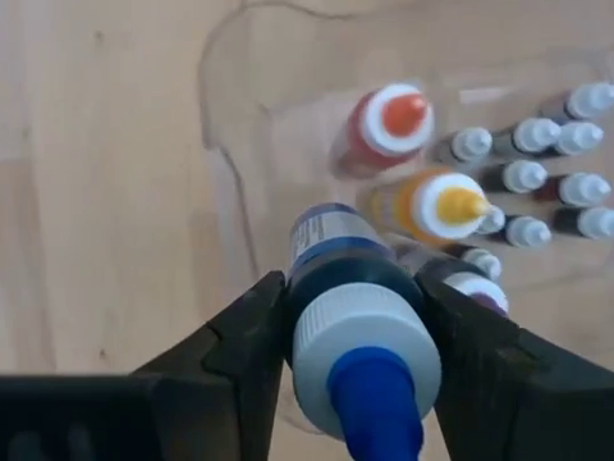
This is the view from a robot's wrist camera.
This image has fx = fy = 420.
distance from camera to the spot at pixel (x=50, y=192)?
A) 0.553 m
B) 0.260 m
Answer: B
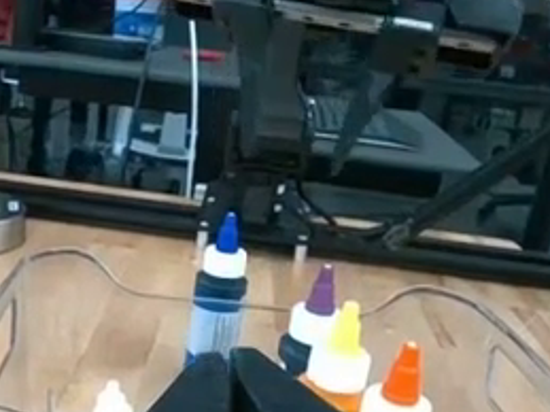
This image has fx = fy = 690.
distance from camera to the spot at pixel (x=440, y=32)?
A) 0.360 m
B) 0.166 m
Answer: A
